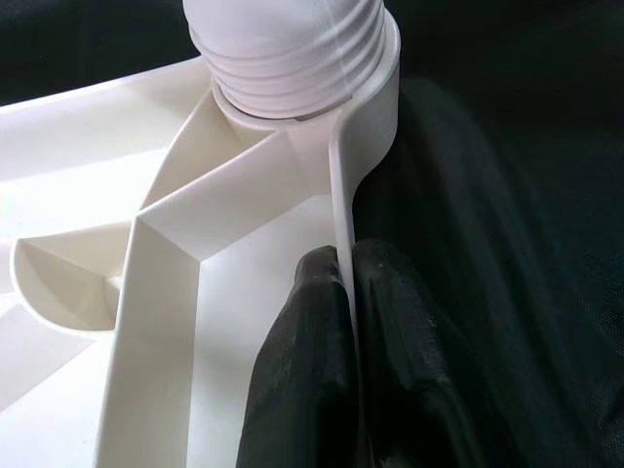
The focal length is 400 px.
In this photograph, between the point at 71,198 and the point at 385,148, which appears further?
the point at 71,198

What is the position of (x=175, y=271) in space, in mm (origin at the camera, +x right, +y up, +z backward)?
(-47, -13, -134)

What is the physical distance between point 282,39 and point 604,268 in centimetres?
9.9

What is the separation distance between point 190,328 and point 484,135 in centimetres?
11.5

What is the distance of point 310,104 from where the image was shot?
104 mm

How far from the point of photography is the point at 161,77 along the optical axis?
14.1cm

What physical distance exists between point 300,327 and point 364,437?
22 millimetres

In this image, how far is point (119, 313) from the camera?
10.5 centimetres

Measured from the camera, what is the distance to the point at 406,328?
62 mm

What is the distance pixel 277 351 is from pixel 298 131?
0.07m

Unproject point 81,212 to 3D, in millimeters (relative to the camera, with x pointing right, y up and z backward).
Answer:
(-103, 10, -174)

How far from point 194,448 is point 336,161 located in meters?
0.09

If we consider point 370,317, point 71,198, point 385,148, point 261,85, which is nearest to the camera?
point 370,317

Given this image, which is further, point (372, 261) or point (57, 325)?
point (57, 325)

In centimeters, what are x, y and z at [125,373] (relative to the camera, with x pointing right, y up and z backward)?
(-4.8, -3.6, -10.0)

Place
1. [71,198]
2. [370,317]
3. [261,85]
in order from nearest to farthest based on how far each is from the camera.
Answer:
1. [370,317]
2. [261,85]
3. [71,198]

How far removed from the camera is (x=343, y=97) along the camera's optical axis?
0.343 feet

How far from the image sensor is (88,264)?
0.15 meters

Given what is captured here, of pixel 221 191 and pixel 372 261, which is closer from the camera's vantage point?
pixel 372 261

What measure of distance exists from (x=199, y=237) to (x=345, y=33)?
0.08 meters

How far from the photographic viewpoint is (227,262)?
0.14m

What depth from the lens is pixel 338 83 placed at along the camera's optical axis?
0.10 metres

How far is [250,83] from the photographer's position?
0.335 feet
